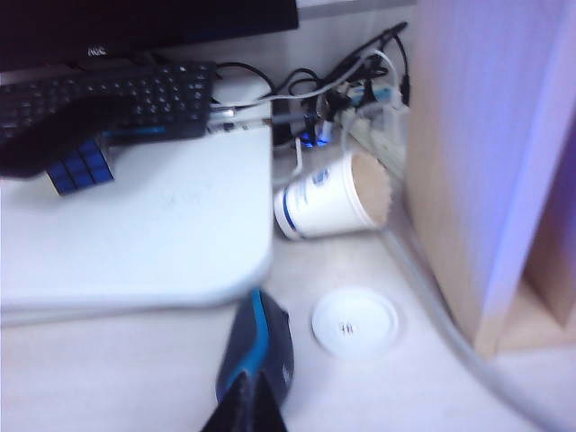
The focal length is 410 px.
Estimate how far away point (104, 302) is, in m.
0.331
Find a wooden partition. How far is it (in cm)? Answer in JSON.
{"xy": [477, 153], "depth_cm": 26.1}
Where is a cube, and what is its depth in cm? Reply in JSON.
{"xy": [84, 167], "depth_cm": 43.6}
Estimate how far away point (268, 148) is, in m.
0.476
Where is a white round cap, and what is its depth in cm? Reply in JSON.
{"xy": [355, 322], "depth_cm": 33.9}
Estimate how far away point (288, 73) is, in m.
0.674
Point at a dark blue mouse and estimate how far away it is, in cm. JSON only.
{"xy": [256, 346], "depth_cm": 27.3}
